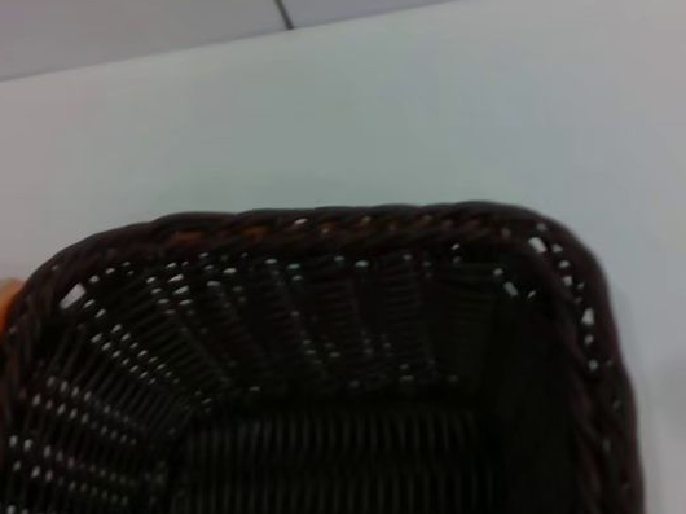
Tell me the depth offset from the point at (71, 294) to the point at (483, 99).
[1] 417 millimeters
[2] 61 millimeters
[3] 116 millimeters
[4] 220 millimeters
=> 3
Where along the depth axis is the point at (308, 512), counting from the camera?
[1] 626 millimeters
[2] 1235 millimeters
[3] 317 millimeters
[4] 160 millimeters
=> 3
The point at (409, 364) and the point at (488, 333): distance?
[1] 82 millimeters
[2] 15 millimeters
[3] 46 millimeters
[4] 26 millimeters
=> 3
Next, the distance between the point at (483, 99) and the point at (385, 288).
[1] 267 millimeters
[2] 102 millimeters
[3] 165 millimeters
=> 3
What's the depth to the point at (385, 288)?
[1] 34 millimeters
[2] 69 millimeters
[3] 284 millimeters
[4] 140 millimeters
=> 3
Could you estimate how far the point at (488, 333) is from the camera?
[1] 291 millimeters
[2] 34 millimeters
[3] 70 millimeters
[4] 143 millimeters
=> 1
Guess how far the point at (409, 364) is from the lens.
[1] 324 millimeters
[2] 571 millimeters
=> 1
